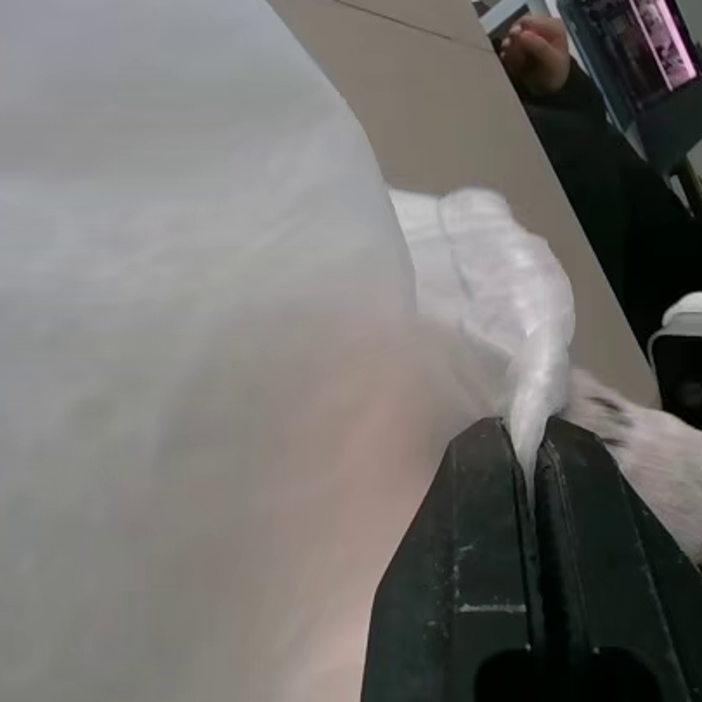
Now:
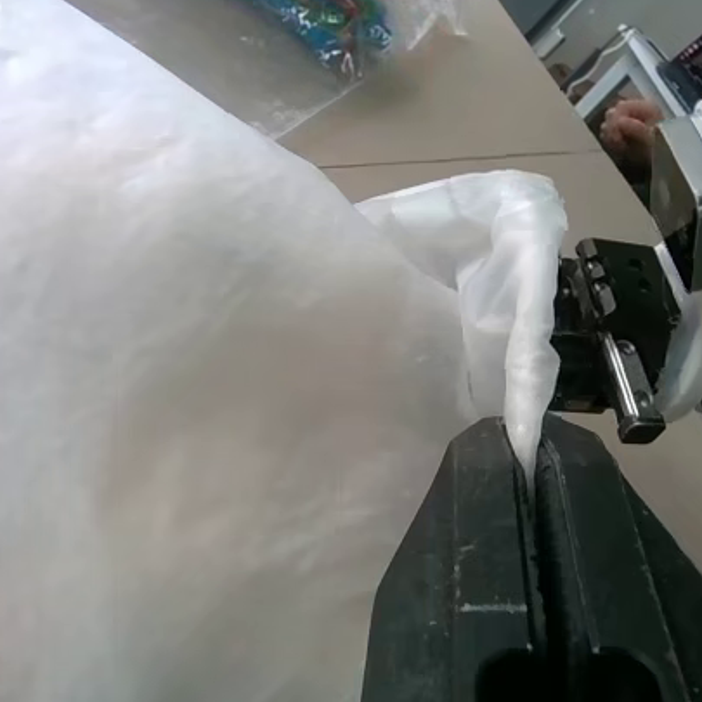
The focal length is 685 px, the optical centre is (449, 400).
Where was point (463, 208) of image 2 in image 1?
moved
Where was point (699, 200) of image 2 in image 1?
moved
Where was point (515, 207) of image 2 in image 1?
moved
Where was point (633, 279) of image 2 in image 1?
moved
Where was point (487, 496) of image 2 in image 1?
on the gripper
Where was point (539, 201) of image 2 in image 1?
moved
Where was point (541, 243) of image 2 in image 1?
moved
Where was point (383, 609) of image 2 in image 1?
on the gripper
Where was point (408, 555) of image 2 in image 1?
on the gripper
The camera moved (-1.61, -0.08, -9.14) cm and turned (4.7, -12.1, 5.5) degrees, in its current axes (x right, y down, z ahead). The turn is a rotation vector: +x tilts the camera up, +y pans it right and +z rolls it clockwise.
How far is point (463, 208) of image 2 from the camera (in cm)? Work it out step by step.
Same point in image 1: it moved, so can't triangulate
Estimated depth ≈ 11.7 cm
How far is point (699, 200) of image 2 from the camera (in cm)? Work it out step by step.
Same point in image 1: it moved, so can't triangulate
Estimated depth ≈ 16.2 cm
